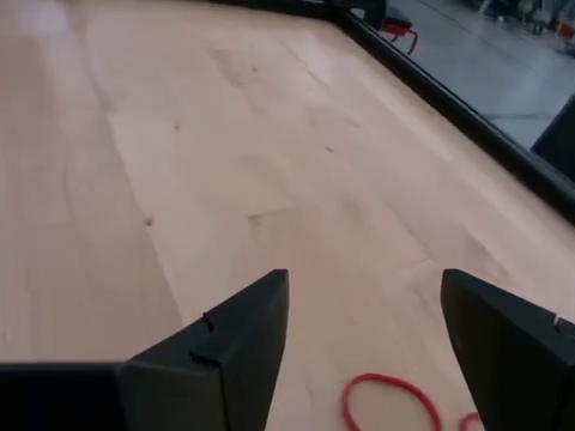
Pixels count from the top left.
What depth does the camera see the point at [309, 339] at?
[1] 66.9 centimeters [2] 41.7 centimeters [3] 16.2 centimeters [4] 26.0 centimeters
3
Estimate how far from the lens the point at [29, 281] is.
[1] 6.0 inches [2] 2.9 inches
1
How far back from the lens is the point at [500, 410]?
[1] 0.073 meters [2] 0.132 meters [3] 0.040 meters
1
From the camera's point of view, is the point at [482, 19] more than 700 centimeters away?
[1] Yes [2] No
2
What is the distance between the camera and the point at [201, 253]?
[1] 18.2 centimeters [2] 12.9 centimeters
1
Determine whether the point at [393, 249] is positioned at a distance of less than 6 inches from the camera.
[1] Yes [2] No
2
